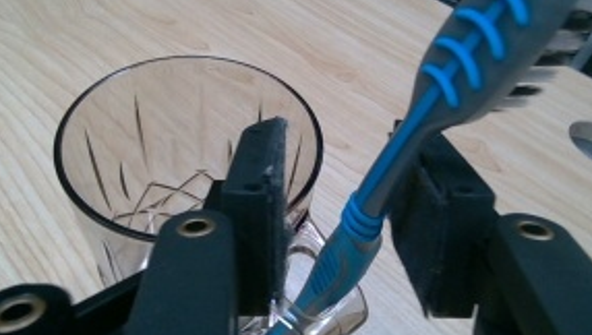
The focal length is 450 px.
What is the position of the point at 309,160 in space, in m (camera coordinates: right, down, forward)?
(0.004, -0.002, 0.133)

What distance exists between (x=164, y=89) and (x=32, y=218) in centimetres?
11.1

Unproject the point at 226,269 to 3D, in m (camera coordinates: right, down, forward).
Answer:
(-0.010, 0.014, 0.064)

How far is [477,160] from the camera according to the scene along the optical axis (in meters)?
0.292

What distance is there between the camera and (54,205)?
0.742ft

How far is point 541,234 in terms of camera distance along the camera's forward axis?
71 mm

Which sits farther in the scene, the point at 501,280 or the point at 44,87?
the point at 44,87

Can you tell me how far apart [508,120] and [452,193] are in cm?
28.3

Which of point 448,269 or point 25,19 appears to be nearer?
point 448,269

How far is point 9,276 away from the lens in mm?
200

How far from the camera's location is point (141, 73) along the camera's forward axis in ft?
0.505

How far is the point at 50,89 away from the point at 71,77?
0.053 ft

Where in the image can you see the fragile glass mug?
(185, 151)

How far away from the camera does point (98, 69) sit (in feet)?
0.982

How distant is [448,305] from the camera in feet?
0.275

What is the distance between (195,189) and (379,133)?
13.8 centimetres

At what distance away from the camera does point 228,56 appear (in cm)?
32.8

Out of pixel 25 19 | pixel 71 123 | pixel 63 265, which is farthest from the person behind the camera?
pixel 25 19
